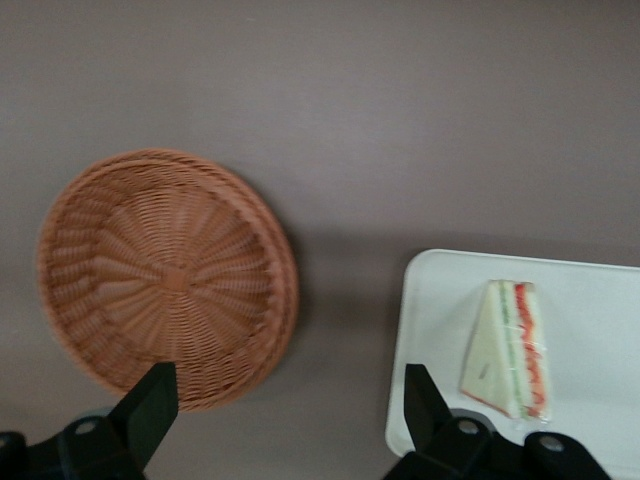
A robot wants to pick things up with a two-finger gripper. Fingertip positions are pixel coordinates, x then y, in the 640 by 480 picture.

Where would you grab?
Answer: [[477, 404], [567, 375]]

